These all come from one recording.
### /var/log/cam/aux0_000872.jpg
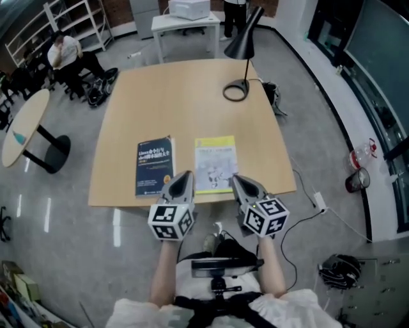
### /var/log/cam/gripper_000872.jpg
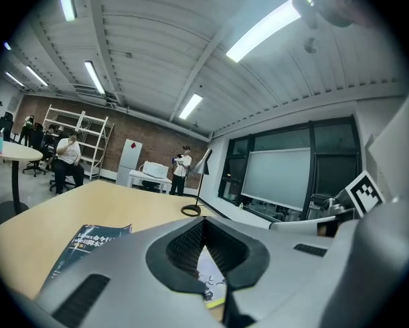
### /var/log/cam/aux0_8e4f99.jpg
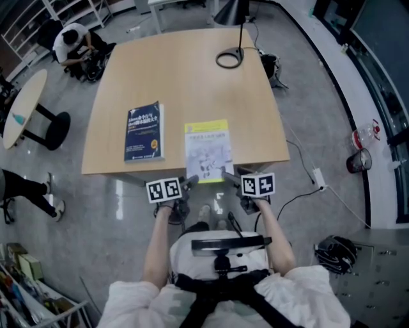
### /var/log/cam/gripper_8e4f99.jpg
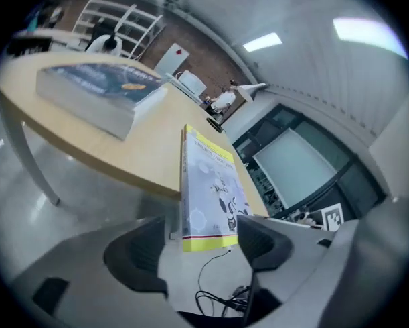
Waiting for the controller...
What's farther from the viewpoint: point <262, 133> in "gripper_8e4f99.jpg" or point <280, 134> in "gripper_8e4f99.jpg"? Point <262, 133> in "gripper_8e4f99.jpg".
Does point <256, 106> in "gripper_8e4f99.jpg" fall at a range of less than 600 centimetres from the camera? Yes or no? Yes.
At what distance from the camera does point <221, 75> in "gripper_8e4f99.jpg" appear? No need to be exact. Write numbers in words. Two hundred seventy-eight centimetres.
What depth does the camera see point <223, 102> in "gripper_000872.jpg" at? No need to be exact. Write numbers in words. Two hundred twenty-six centimetres.
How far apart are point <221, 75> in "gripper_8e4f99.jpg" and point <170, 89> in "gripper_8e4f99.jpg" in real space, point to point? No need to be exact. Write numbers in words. Three hundred forty-eight centimetres.
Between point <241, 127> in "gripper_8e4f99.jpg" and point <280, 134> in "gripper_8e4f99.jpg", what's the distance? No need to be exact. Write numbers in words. One hundred nineteen centimetres.
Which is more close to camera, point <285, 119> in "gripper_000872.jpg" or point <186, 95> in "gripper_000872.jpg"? Point <285, 119> in "gripper_000872.jpg".
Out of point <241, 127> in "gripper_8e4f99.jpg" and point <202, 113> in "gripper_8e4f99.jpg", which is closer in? Point <202, 113> in "gripper_8e4f99.jpg".
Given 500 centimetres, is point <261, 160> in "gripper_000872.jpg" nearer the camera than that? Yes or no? Yes.
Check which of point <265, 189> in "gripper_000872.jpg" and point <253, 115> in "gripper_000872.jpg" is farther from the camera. Point <253, 115> in "gripper_000872.jpg".
